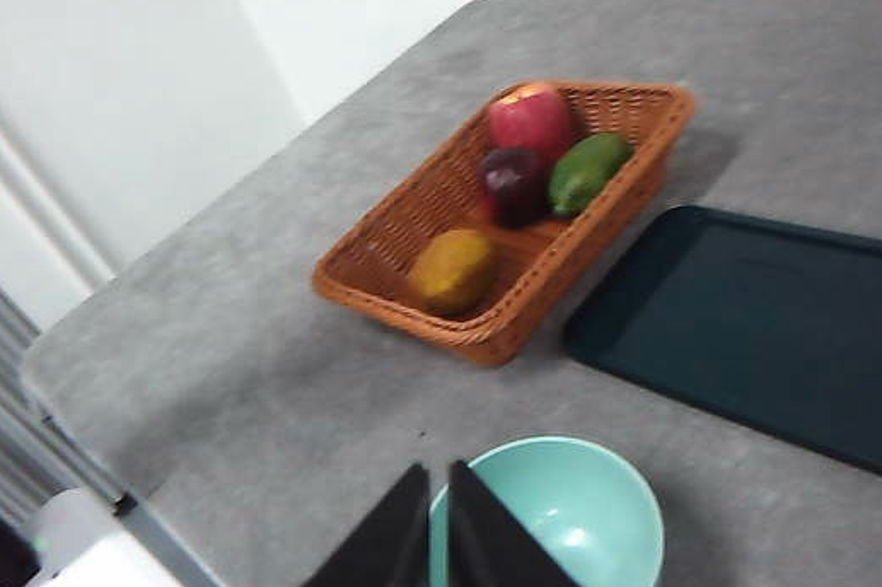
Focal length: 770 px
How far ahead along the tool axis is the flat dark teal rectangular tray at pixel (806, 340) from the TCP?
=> 31.6 cm
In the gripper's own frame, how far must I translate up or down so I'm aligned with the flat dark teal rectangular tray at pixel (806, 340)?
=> Down 11.5 cm
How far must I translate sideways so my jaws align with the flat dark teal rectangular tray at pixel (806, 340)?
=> Right 22.0 cm
